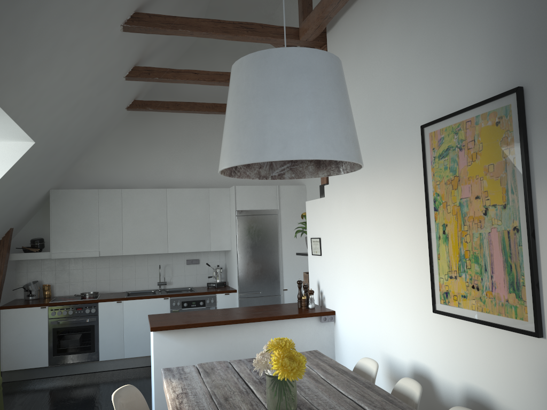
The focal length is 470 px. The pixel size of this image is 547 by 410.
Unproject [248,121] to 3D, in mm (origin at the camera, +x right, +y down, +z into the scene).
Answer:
(-107, -358, 2044)

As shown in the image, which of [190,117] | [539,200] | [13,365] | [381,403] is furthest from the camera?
[190,117]

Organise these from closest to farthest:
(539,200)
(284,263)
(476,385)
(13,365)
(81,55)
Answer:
(539,200) → (476,385) → (81,55) → (13,365) → (284,263)

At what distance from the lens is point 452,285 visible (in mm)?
2762

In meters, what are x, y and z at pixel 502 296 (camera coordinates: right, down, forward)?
(1.16, 0.46, 2.39)

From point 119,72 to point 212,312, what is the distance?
8.91 ft

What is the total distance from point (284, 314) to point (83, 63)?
2794 mm

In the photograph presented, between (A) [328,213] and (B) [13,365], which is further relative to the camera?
(B) [13,365]

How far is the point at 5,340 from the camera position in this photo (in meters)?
5.70

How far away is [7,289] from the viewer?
641cm

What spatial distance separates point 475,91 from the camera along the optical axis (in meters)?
2.58

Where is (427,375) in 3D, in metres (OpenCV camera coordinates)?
(0.99, 1.10, 3.06)

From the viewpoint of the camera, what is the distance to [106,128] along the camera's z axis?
6466mm

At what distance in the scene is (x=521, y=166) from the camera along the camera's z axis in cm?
226

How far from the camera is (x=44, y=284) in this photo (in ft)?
21.5

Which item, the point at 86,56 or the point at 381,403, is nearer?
the point at 381,403

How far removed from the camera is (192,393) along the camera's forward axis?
8.68ft

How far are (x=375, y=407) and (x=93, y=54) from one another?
3473 mm

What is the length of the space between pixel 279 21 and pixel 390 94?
12.7ft

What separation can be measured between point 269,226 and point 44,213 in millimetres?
3151

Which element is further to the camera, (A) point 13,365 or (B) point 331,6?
(A) point 13,365

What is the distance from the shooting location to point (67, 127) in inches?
192

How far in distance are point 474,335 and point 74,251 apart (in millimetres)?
5214
